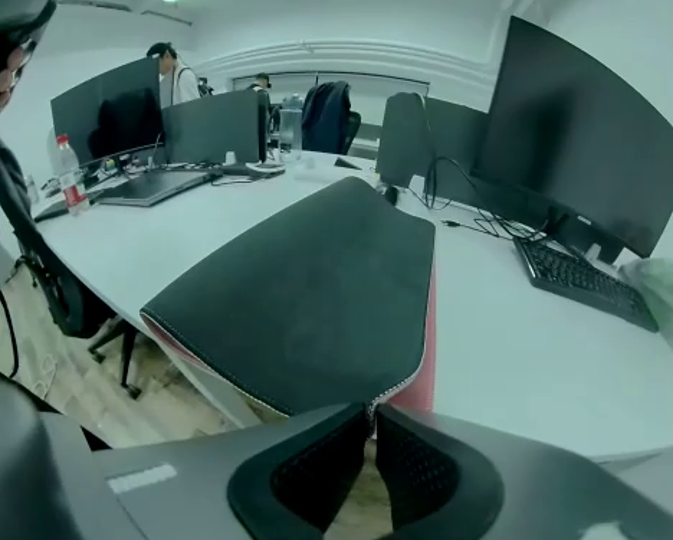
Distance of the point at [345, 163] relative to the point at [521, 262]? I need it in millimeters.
The distance is about 566 millimeters.

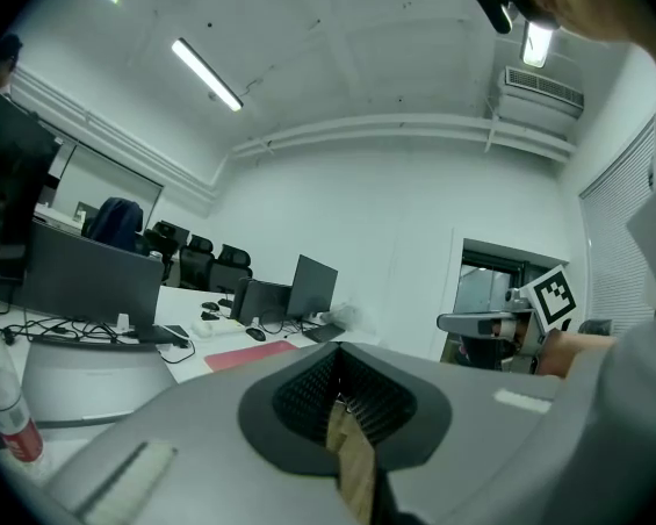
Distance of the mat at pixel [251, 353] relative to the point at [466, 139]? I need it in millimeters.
The distance is about 2770 millimeters.

